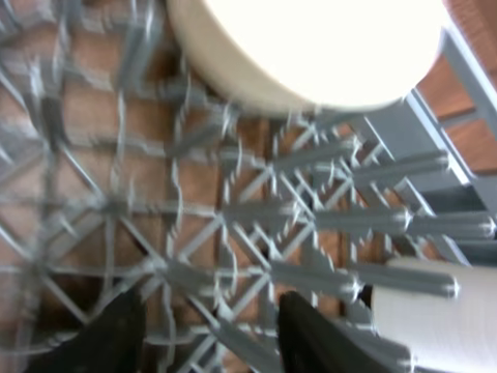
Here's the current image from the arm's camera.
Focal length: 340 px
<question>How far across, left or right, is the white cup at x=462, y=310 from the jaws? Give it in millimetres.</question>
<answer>151 mm to the right, roughly.</answer>
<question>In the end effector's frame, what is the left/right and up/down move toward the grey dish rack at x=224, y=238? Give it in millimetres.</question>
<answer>Move the gripper 9 mm to the right and 60 mm down.</answer>
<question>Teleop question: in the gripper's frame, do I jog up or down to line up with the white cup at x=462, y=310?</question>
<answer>For pointing at the white cup at x=462, y=310, the required vertical shift in the gripper frame is down.</answer>
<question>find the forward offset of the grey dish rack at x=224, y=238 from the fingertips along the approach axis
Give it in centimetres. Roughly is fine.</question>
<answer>The grey dish rack at x=224, y=238: 13 cm.</answer>
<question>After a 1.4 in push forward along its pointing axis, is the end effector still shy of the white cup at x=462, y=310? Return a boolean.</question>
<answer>True</answer>
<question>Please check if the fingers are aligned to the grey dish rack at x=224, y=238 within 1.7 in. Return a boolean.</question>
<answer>False</answer>
